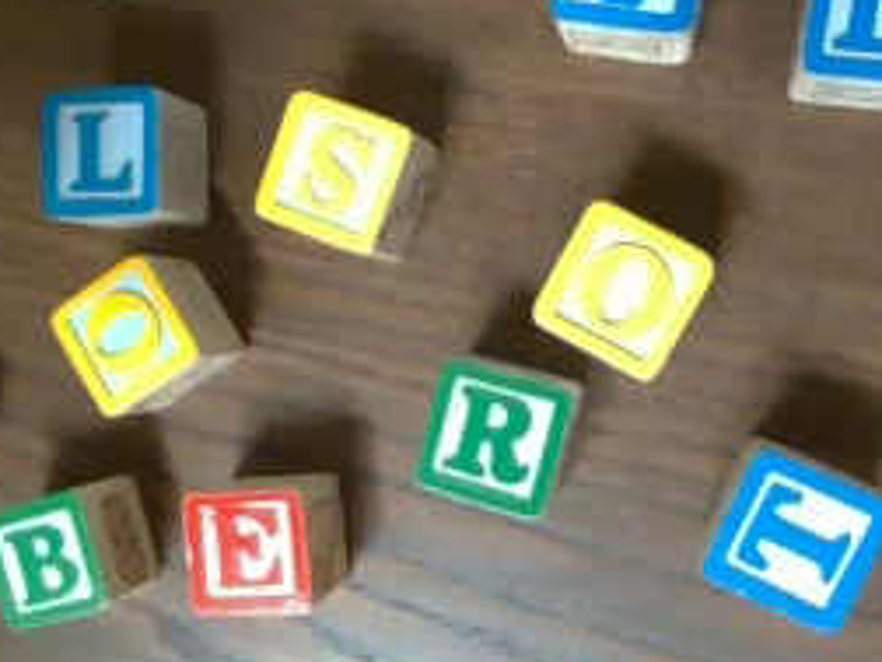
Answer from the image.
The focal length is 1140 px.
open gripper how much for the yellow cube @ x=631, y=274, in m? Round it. 0.03
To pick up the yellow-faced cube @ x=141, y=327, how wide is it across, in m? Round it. 0.04
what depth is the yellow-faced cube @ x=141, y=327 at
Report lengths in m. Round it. 0.27
